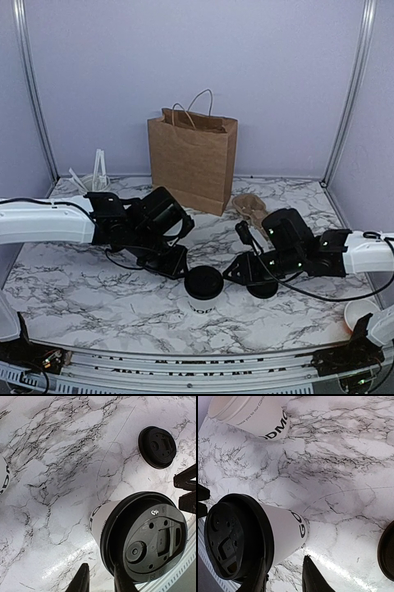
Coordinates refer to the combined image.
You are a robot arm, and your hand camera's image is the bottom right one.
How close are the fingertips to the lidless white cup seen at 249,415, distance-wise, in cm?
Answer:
17.8 centimeters
